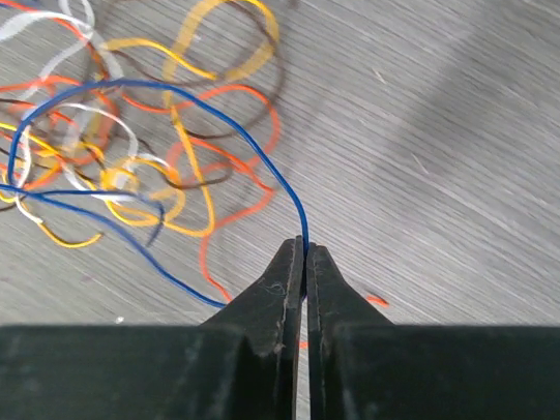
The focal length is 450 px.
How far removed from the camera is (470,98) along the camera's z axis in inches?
7.94

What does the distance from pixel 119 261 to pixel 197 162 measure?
0.092m

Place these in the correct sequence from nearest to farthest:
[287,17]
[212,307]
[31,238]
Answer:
[287,17], [212,307], [31,238]

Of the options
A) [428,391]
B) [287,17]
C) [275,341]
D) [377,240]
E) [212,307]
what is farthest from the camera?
[212,307]

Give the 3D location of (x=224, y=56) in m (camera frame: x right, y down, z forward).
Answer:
(-0.028, -0.079, 0.231)

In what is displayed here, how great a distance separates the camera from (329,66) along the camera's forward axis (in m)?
0.217

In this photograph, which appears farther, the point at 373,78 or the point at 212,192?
the point at 212,192

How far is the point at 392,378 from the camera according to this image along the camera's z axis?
3.2 centimetres

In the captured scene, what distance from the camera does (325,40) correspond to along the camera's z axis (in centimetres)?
21.3

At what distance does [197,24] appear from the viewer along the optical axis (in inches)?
9.07

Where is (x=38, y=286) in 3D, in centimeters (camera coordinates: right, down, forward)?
(-16.9, 5.3, 32.8)

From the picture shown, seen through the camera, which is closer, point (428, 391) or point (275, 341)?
point (428, 391)

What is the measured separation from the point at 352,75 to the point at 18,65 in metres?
0.199

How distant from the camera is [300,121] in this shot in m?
0.230

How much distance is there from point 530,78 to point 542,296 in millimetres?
111

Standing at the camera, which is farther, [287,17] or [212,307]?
[212,307]

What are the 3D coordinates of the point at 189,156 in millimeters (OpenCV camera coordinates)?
(-50, -30, 257)

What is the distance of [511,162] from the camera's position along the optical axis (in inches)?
8.07

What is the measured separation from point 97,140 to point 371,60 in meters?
0.166

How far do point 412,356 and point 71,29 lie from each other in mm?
276

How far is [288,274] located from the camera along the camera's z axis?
11.1 centimetres

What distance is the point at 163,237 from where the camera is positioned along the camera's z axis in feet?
0.922
